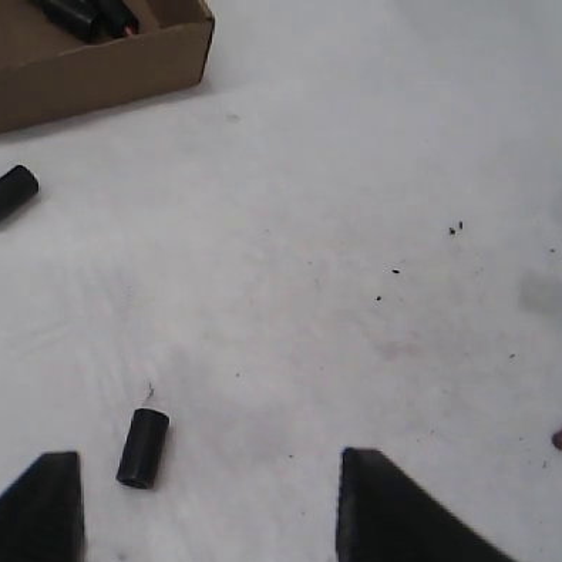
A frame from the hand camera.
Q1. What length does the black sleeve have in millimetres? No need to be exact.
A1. about 36mm

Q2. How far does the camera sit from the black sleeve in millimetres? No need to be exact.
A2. about 318mm

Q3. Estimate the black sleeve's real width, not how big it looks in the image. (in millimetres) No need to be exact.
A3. about 18mm

